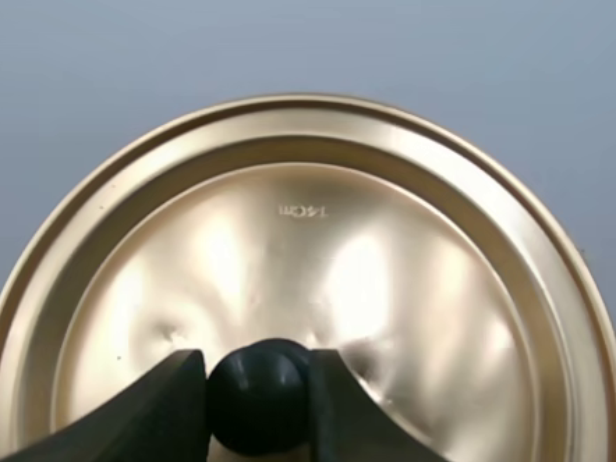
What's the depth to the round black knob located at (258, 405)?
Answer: Depth: 12.0 cm.
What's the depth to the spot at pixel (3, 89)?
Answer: Depth: 33.6 cm.
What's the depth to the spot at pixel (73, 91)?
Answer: Depth: 33.8 cm.
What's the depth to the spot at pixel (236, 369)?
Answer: Depth: 12.2 cm.
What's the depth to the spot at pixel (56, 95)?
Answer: Depth: 33.9 cm.
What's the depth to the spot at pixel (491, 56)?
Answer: Depth: 32.0 cm.
